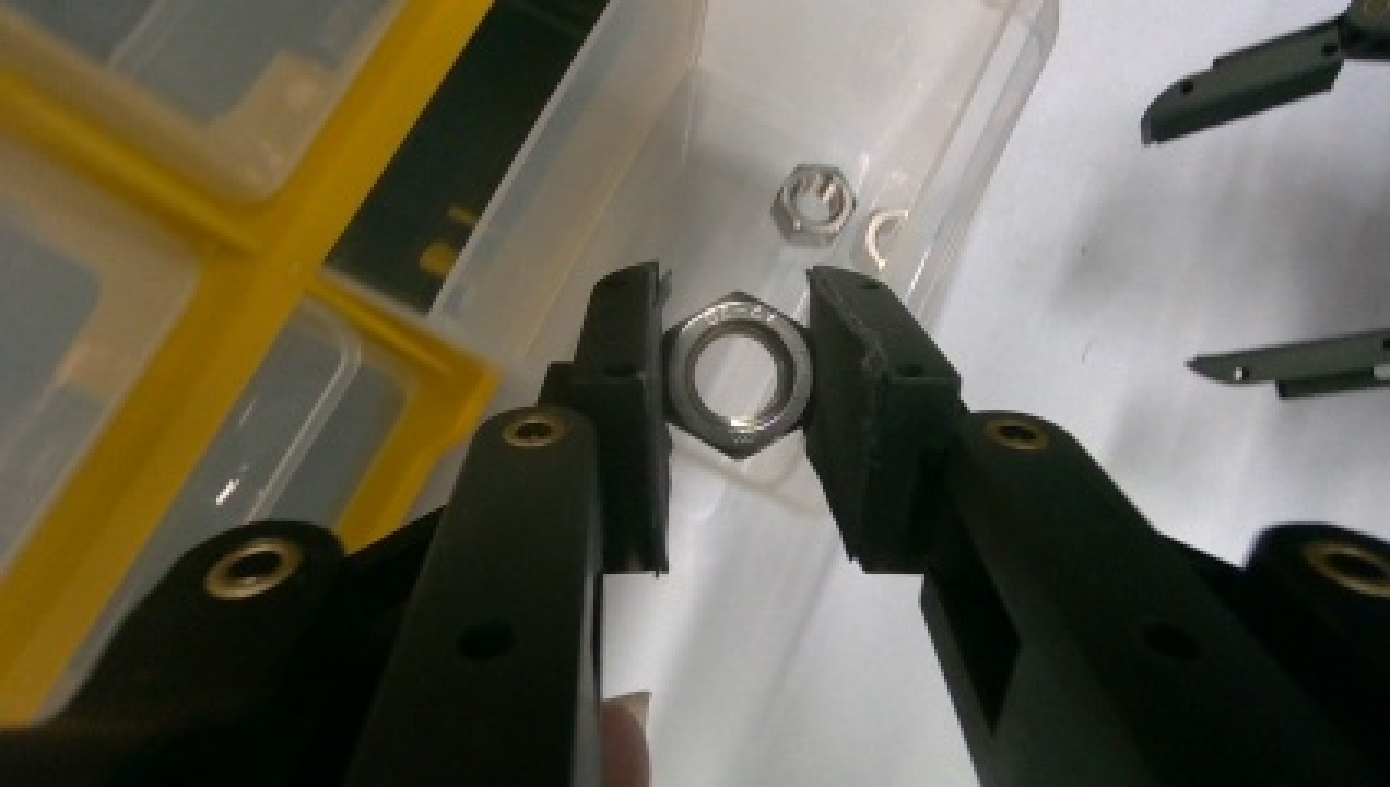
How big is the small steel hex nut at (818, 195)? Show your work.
Actual size ≈ 2.2 cm
Endpoints: (797, 240), (832, 169)
Size in the image = sqrt((832 - 797)^2 + (240 - 169)^2) = 79 px
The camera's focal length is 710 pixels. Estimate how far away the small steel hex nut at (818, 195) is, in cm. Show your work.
Depth = focal length * actual size / size in the image = 710 * 2.2 / 79 = 19.8 cm
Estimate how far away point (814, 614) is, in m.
0.218
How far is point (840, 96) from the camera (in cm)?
24.8
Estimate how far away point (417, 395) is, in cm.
19.6
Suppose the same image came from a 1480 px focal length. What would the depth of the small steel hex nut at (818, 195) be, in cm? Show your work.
Depth = focal length * actual size / size in the image = 1480 * 2.2 / 79 = 41.2 cm
